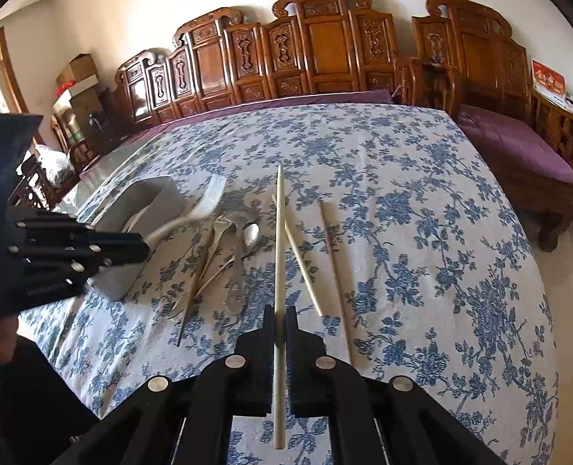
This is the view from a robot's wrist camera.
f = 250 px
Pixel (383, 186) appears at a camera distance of 32.5 cm.
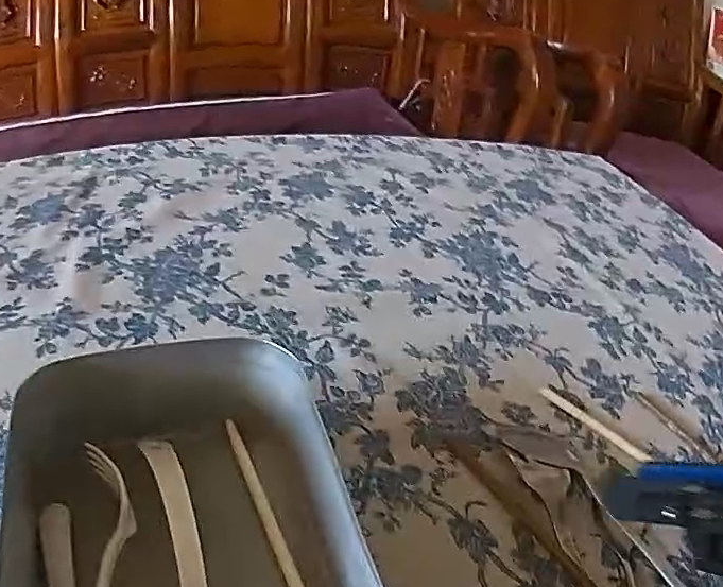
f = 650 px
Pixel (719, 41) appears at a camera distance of 152.9 cm.
